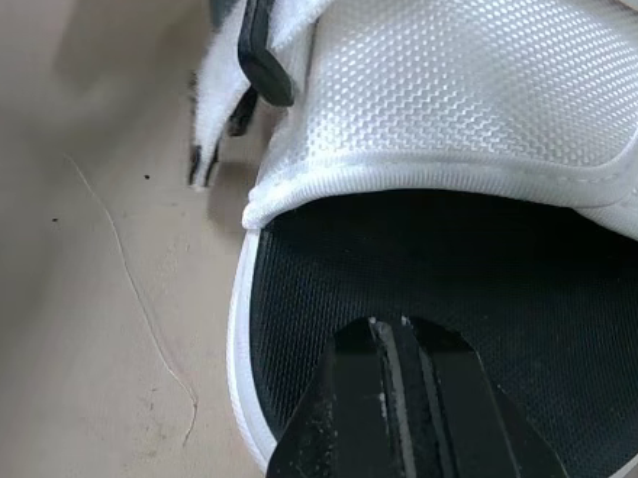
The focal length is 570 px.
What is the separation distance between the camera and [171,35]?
16.1 centimetres

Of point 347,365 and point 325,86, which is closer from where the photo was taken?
point 347,365

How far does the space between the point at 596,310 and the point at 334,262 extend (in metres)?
0.054

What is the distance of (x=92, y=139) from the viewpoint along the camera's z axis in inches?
5.39

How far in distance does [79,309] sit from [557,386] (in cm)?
9.3

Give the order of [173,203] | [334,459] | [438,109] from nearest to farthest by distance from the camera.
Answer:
[334,459] < [438,109] < [173,203]

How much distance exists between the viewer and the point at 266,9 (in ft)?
0.282

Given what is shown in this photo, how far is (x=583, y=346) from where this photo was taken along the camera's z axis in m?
0.107

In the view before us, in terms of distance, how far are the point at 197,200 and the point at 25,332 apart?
1.75 inches

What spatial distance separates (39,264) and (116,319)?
2.1 centimetres

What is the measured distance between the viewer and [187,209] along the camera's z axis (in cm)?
12.9

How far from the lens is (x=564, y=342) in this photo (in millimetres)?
107

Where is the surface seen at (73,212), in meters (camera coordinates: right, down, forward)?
(-0.053, -0.006, 0.125)

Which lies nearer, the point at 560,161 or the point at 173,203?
the point at 560,161

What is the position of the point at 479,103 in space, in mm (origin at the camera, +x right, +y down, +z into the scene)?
(25, -21, 89)

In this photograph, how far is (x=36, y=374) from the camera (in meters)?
0.105

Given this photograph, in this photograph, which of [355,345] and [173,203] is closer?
[355,345]

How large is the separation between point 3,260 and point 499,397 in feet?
0.328

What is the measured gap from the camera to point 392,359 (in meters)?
0.069

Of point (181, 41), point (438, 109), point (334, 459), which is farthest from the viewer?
point (181, 41)

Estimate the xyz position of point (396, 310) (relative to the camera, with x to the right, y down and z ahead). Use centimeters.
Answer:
(1.4, 1.3, 10.3)

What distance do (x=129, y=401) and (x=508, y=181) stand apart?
0.254ft

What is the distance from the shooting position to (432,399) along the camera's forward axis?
0.063m
